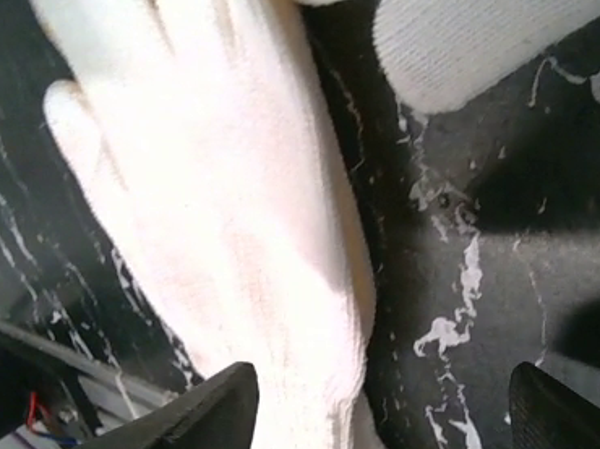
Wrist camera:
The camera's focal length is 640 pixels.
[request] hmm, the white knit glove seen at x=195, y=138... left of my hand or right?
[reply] Left.
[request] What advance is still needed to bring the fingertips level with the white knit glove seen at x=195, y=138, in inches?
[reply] 2.6 in.
